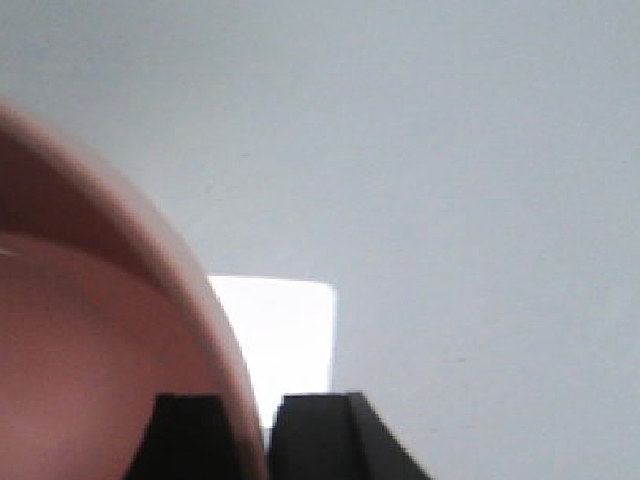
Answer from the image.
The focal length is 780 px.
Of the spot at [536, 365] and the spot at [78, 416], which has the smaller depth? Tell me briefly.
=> That's the spot at [78, 416].
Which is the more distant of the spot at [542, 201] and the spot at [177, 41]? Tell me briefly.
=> Farther: the spot at [542, 201]
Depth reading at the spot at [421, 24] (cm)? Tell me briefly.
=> 26.7 cm, roughly.
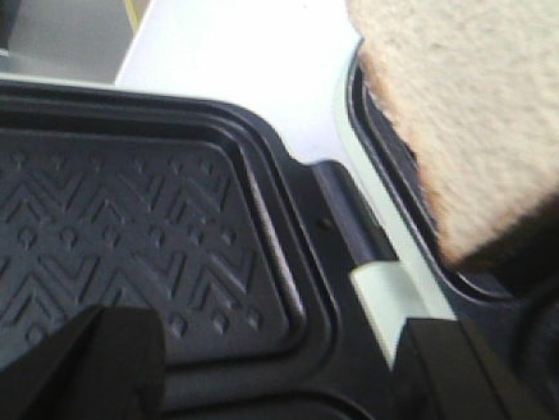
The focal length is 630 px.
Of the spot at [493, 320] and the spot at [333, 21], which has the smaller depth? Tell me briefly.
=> That's the spot at [493, 320].
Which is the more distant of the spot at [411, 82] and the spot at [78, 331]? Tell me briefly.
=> Farther: the spot at [411, 82]
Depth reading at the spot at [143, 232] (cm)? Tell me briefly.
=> 20.5 cm, roughly.
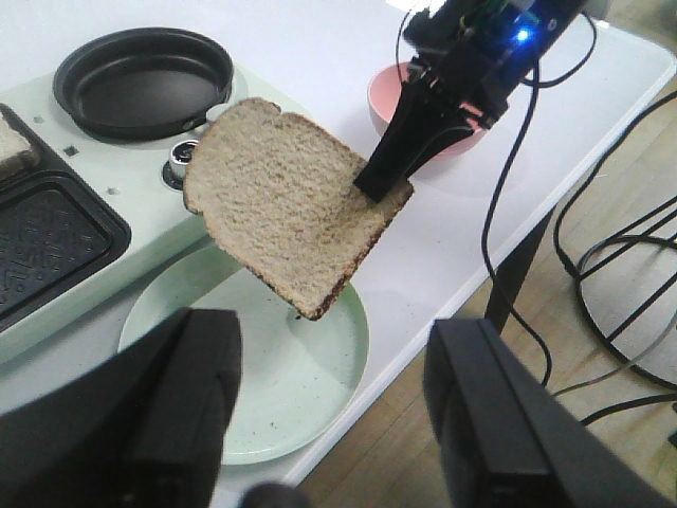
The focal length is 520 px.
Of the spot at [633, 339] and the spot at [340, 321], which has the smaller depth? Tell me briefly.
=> That's the spot at [340, 321].
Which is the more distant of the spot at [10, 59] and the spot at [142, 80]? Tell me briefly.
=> Farther: the spot at [10, 59]
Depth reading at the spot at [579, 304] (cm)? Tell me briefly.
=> 144.1 cm, roughly.
